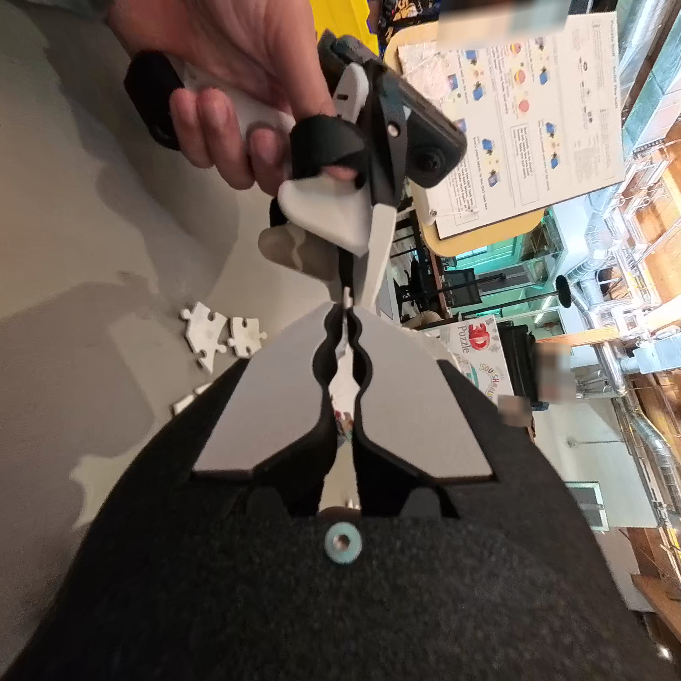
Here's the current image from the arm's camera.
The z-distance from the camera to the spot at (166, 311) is 16.7 cm.
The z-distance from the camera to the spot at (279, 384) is 8.5 cm.
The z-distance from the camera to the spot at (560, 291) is 354.1 cm.
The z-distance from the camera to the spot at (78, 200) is 13.7 cm.
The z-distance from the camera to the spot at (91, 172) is 14.5 cm.
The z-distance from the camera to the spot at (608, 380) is 455.9 cm.
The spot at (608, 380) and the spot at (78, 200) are 613.3 cm apart.
